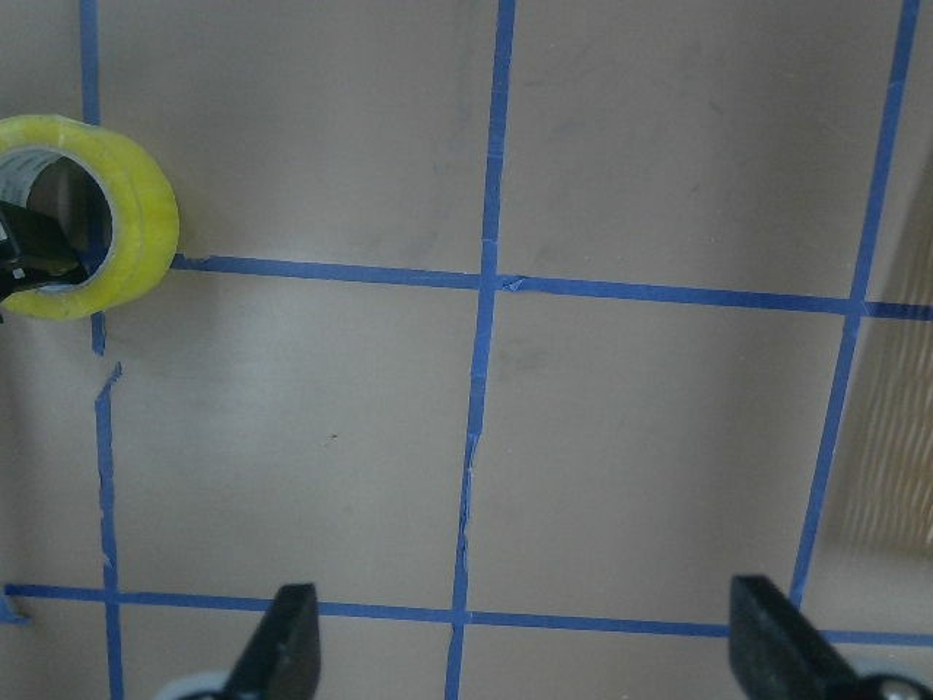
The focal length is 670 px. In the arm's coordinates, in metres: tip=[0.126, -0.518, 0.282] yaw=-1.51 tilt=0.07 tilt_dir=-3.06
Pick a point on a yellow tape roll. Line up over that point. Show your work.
Yellow tape roll: pixel (34, 142)
Spot straight below the gripper: (488, 368)
Offset right in the image ≈ -0.243 m
Offset up in the image ≈ 0.139 m
Image right, in the arm's axes = (cos(yaw), sin(yaw)) = (cos(-1.51), sin(-1.51)) = (0.061, -0.998)
Image up, in the arm's axes = (-sin(yaw), cos(yaw)) = (0.998, 0.061)
Move = offset right × image right + offset up × image up = -0.243 × (0.061, -0.998) + 0.139 × (0.998, 0.061) = (0.124, 0.251) m
New position = tip + move = (0.126, -0.518) + (0.124, 0.251) = (0.250, -0.267) m
Distance to move = √(0.124² + 0.251²) = 0.280 m
Lined up before the move (within 0.02 m)? 0.280 ≥ 0.02, so no
